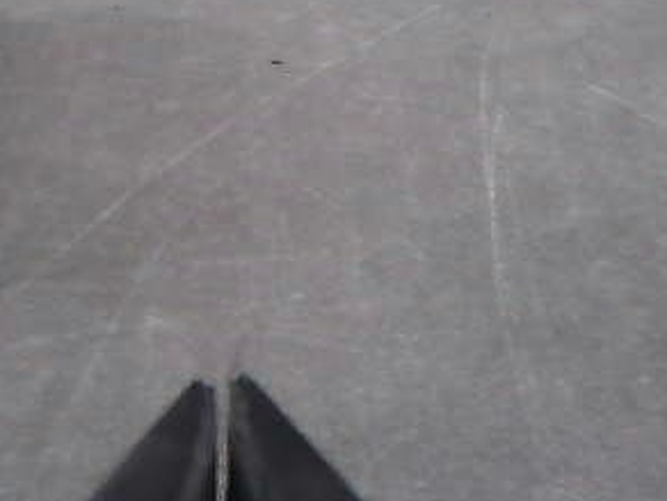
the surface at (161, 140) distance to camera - 38.5 centimetres
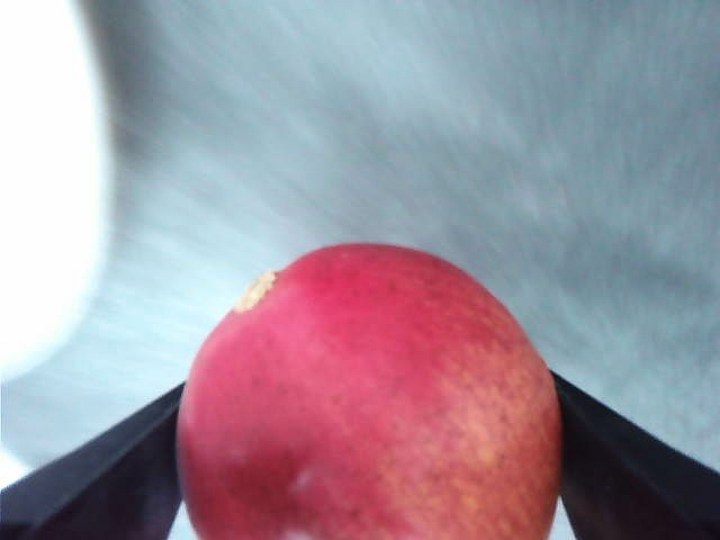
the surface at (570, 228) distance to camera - 14.4 centimetres
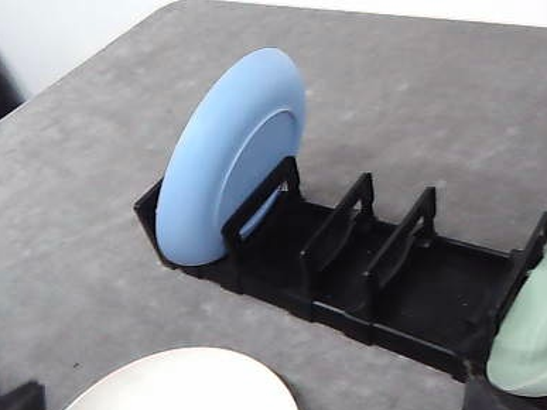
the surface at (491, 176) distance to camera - 60.5 centimetres
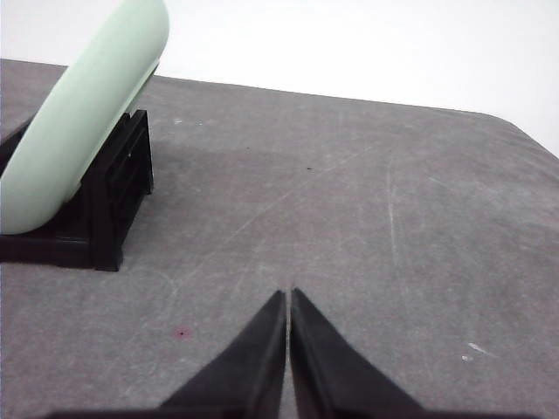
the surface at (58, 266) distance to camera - 28.2 centimetres
